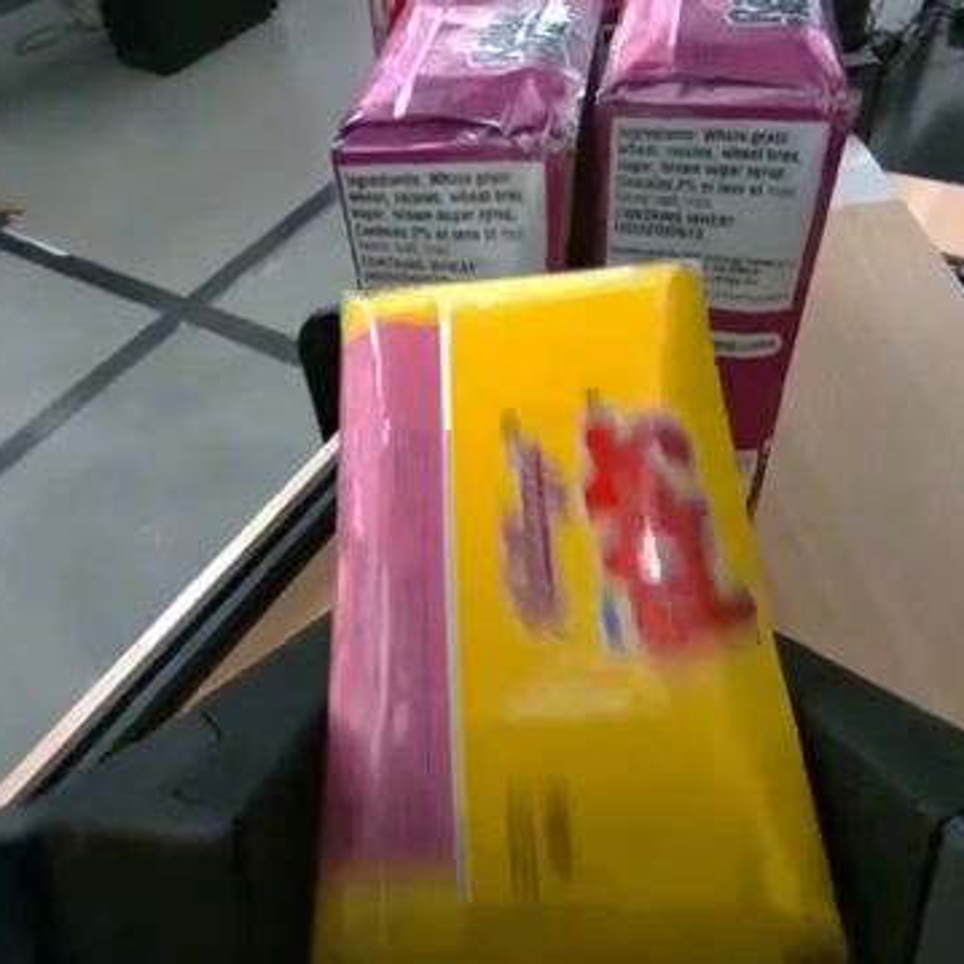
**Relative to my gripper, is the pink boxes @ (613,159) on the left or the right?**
It's right for the pink boxes @ (613,159).

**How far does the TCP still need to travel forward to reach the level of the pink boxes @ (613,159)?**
About 6.4 cm along the axis.

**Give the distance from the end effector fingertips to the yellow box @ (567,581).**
The fingertips are 3.1 cm from the yellow box @ (567,581).

